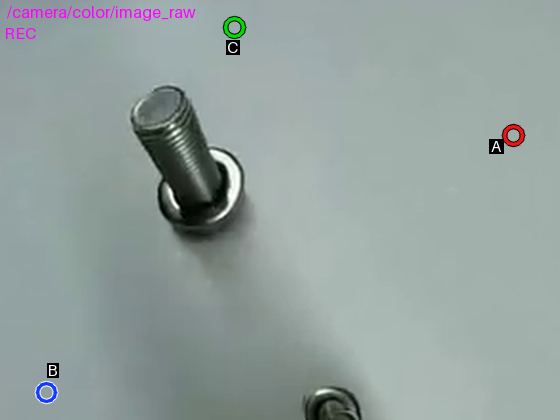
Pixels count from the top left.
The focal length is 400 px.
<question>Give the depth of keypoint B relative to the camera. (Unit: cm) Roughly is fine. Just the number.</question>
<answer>15</answer>
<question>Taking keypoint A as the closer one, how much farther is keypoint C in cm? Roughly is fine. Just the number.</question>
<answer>5</answer>
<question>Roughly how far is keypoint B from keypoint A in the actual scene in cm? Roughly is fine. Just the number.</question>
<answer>26</answer>
